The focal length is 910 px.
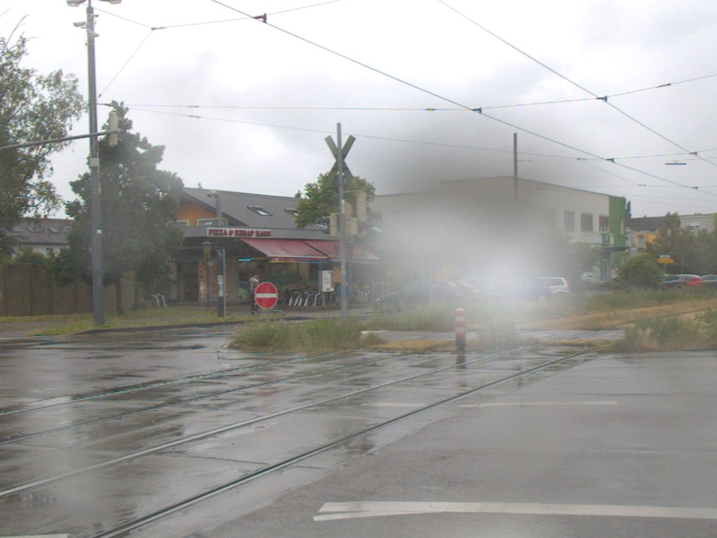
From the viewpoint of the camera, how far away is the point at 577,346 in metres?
19.1

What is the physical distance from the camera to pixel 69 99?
128ft

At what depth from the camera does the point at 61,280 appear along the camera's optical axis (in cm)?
3835

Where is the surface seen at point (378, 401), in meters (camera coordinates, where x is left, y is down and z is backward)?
(-0.24, 1.54, -11.11)

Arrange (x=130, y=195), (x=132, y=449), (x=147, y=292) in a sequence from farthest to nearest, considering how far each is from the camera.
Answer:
1. (x=147, y=292)
2. (x=130, y=195)
3. (x=132, y=449)

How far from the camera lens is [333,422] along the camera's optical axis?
948 centimetres

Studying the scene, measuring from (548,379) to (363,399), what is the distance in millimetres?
3173

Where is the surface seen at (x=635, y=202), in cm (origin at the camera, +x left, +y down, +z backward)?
(-573, -131, -1888)

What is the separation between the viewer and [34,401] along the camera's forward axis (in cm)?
1185

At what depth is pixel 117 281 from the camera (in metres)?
39.6

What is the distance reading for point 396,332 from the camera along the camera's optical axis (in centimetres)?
2371

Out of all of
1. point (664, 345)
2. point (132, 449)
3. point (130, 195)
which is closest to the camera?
point (132, 449)

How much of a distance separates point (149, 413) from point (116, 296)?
34650 mm

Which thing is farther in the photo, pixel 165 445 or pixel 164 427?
pixel 164 427

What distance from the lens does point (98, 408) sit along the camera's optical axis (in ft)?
35.9

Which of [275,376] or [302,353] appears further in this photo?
[275,376]

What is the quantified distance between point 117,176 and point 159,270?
13.8 ft

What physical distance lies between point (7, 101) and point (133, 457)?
35.6m

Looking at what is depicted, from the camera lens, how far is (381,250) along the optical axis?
5595 cm

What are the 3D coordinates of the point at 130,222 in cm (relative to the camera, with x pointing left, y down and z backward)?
(954, -183, -3793)

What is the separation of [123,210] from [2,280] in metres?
6.14

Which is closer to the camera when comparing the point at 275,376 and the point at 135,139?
the point at 275,376

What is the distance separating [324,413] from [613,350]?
8938mm
